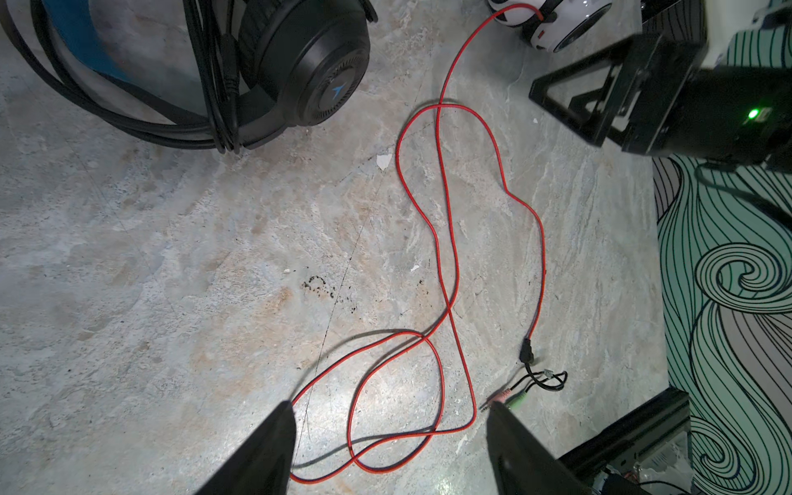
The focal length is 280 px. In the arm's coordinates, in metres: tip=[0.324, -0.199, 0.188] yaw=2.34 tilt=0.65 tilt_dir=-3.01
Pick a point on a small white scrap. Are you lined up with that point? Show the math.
Small white scrap: pixel (383, 159)
Going straight down, the gripper lands at: (307, 321)
Gap right in the image ≈ 0.077 m
Gap up in the image ≈ 0.154 m
Image right, in the arm's axes = (cos(yaw), sin(yaw)) = (cos(2.34), sin(2.34)) = (-0.696, 0.718)
Image up, in the arm's axes = (-sin(yaw), cos(yaw)) = (-0.718, -0.696)
Move = gap right × image right + gap up × image up = 0.077 × (-0.696, 0.718) + 0.154 × (-0.718, -0.696) = (-0.164, -0.052) m
Target = tip + move = (0.324, -0.199) + (-0.164, -0.052) = (0.160, -0.251) m
Distance to move = √((-0.164)² + (-0.052)²) = 0.172 m
Lined up (within 0.02 m)? 0.172 ≥ 0.02, so no
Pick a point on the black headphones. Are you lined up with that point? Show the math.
Black headphones: pixel (298, 55)
Going straight down, the gripper lands at: (307, 321)
Gap right in the image ≈ -0.020 m
Gap up in the image ≈ 0.172 m
Image right, in the arm's axes = (cos(yaw), sin(yaw)) = (cos(2.34), sin(2.34)) = (-0.696, 0.718)
Image up, in the arm's axes = (-sin(yaw), cos(yaw)) = (-0.718, -0.696)
Move = gap right × image right + gap up × image up = -0.020 × (-0.696, 0.718) + 0.172 × (-0.718, -0.696) = (-0.110, -0.134) m
Target = tip + move = (0.324, -0.199) + (-0.110, -0.134) = (0.214, -0.333) m
Distance to move = √((-0.110)² + (-0.134)²) = 0.173 m
Lined up (within 0.02 m)? 0.173 ≥ 0.02, so no
